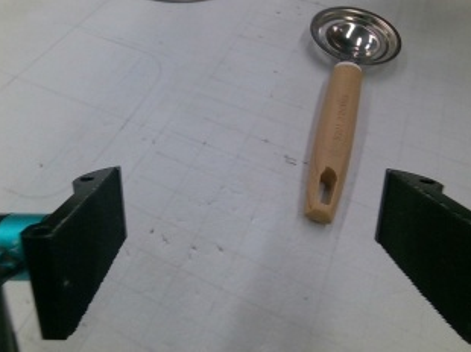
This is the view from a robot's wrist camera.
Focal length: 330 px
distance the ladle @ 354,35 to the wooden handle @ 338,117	10.6 centimetres
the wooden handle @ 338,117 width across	2.3 centimetres
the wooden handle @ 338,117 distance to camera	20.8 centimetres
